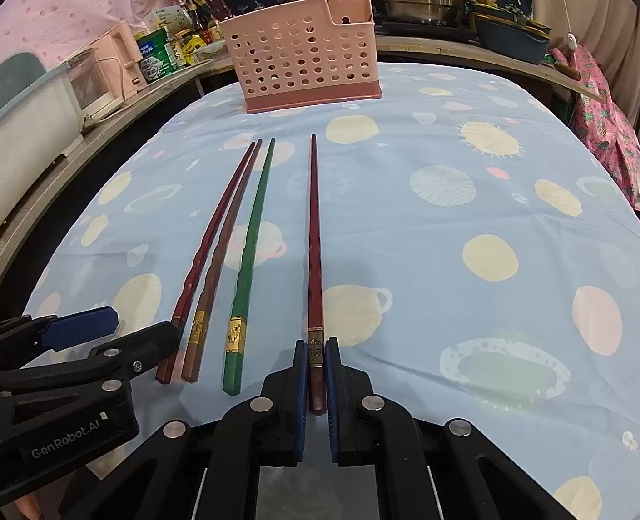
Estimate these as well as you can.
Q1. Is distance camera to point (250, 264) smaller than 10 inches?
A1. Yep

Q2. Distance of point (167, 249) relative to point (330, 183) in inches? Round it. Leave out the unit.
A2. 5

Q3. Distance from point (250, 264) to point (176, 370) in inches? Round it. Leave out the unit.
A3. 3

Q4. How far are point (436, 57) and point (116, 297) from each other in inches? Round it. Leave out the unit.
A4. 28

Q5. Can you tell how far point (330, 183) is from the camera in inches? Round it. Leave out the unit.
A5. 8

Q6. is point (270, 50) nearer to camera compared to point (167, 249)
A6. Nope

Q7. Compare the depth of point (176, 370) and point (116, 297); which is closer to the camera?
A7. point (176, 370)

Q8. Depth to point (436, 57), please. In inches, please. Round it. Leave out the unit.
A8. 19

